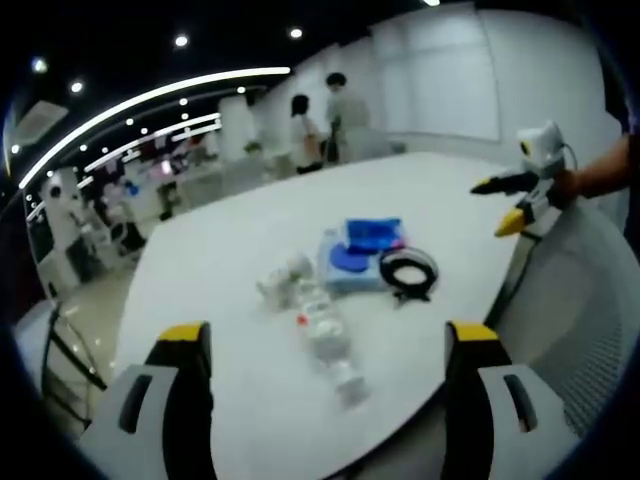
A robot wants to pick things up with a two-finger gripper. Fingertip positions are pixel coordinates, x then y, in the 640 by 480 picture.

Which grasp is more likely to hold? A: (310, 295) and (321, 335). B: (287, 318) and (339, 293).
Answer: B

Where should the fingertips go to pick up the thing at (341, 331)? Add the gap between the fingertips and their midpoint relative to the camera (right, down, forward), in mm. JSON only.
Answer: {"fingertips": [[292, 329], [325, 289]], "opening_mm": 89, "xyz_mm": [-25, 104, 297]}

